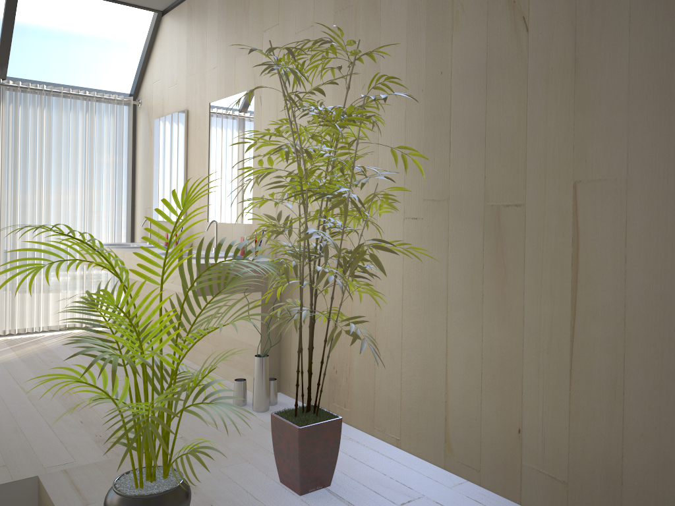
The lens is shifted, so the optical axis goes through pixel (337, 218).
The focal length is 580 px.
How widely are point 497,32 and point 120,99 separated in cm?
400

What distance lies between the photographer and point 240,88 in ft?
12.6

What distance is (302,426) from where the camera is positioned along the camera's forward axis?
213 cm

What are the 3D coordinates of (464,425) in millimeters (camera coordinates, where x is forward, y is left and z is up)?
(2328, -506, -830)

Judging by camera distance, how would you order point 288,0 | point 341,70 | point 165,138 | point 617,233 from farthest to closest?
point 165,138 > point 288,0 > point 341,70 > point 617,233

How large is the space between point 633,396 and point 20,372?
3.57 meters

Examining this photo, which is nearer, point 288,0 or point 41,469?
point 41,469

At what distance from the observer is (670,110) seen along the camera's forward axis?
1731 mm

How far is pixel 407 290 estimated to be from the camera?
2597 millimetres

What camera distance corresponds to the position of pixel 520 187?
2.14 meters

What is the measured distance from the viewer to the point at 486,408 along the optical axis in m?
2.25

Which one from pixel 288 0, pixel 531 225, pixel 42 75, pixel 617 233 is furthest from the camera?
pixel 42 75

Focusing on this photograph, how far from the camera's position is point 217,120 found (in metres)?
4.12

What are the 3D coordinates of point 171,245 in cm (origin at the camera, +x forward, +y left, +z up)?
(176, 50, -8)

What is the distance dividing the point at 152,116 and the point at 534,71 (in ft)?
12.6

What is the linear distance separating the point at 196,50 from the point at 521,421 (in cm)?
351

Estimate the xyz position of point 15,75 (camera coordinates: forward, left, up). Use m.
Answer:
(13.74, 7.58, 3.36)

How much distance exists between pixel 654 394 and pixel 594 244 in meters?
0.49

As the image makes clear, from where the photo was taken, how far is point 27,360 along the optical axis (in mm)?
4074

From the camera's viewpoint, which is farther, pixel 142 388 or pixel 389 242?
pixel 142 388

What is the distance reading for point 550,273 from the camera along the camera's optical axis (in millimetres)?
2034

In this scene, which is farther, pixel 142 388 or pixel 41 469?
pixel 142 388

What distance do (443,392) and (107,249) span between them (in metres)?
2.94
